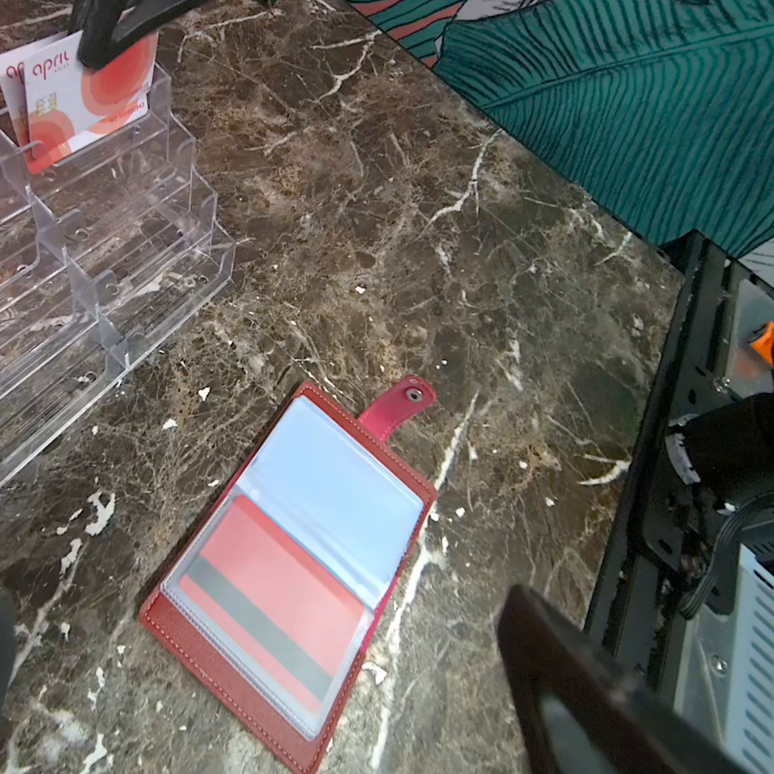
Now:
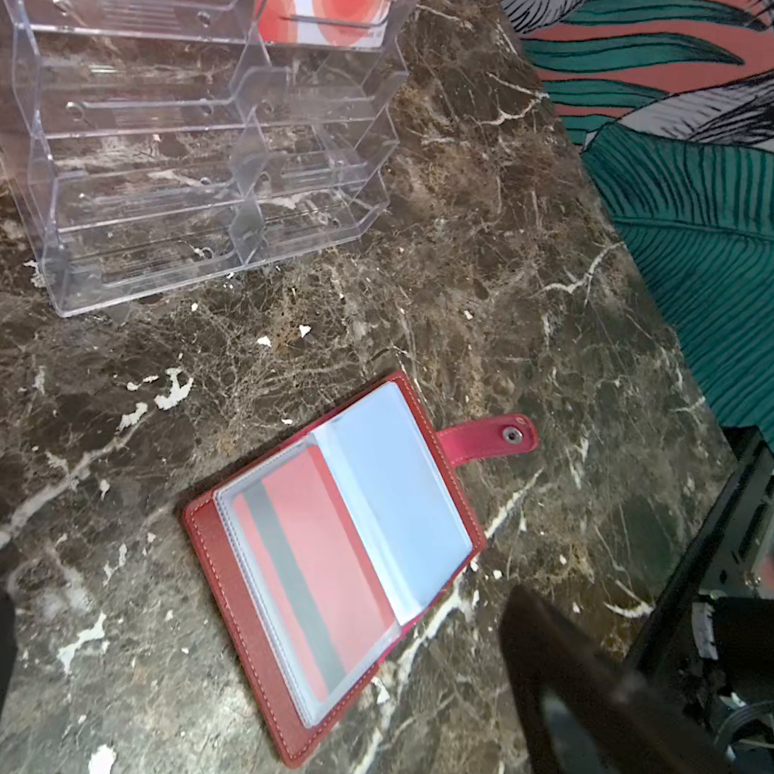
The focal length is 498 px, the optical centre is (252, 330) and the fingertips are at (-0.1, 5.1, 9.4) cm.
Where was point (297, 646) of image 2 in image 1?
[279, 677]
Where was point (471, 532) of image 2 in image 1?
[420, 491]
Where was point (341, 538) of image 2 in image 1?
[291, 564]
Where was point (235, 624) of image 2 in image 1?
[217, 686]
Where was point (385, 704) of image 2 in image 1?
[384, 682]
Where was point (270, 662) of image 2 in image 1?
[259, 702]
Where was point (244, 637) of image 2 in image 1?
[229, 693]
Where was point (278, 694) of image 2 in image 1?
[276, 725]
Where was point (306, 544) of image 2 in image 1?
[259, 586]
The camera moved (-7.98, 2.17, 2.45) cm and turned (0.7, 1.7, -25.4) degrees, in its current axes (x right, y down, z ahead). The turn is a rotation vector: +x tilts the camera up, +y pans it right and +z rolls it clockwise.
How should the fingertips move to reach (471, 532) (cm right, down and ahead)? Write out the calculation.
In image 1: (420, 491)
Lens distortion: small
Corrected for the turn = (420, 491) rotated by (-0.7, -1.7, 25.4) degrees = (319, 550)
Parallax in x = 319 - 471 = -152 px
Pixels from centre = 319 - 252 = 67 px
Depth = (focal length * move right - pixels from centre * move ahead) / parallax = (498 * (-7.98) - 67 * 2.45) / (-152) = (-3974.04 - 164.15) / (-152) = -4138.19 / (-152) = 27.2 cm
Right of the camera: about 12.0 cm
Down from the camera: about 10.4 cm
From the fingertips = (right, down, depth) - fingertips = (12.0, 10.4, 27.2) - (-0.1, 5.1, 9.4) = (12.1, 5.3, 17.8) cm
Between the fingers? no
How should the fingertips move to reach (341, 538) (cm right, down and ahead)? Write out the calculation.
In image 1: (291, 564)
Lens distortion: small
Corrected for the turn = (291, 564) rotated by (-0.7, -1.7, 25.4) degrees = (171, 562)
Parallax in x = 171 - 341 = -170 px
Pixels from centre = 171 - 252 = -81 px
Depth = (focal length * move right - pixels from centre * move ahead) / parallax = (498 * (-7.98) - (-81) * 2.45) / (-170) = (-3974.04 - (-198.45)) / (-170) = -3775.59 / (-170) = 22.2 cm
Right of the camera: about 4.0 cm
Down from the camera: about 8.7 cm
From the fingertips = (right, down, depth) - fingertips = (4.0, 8.7, 22.2) - (-0.1, 5.1, 9.4) = (4.1, 3.6, 12.8) cm
Between the fingers? no
